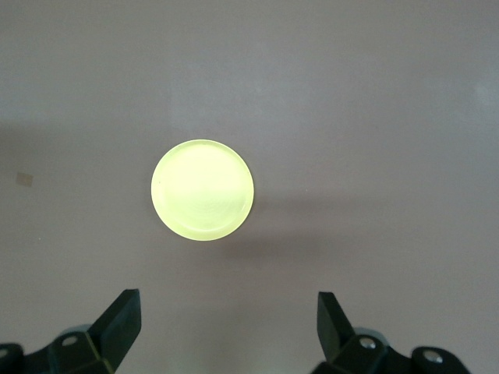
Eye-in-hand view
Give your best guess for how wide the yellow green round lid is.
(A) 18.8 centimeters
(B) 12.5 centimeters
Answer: (A)
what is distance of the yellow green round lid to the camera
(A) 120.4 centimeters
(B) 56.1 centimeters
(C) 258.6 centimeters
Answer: (B)
